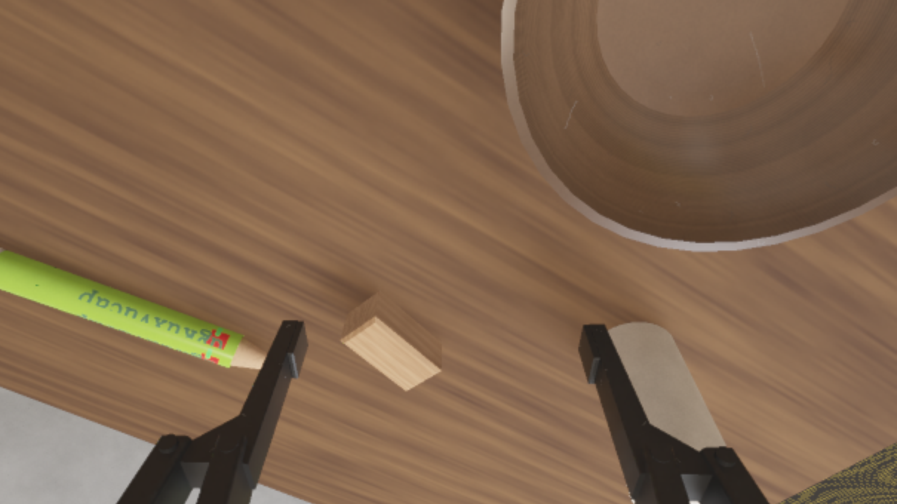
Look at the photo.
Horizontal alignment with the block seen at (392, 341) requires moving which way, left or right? left
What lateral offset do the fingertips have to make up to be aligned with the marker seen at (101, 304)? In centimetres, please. 14.0 to the left
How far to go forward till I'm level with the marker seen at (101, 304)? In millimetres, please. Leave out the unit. 35
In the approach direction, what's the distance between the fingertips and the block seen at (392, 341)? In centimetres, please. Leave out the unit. 2.7
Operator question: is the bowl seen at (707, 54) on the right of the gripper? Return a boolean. True
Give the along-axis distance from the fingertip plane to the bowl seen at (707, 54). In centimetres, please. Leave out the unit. 4.0
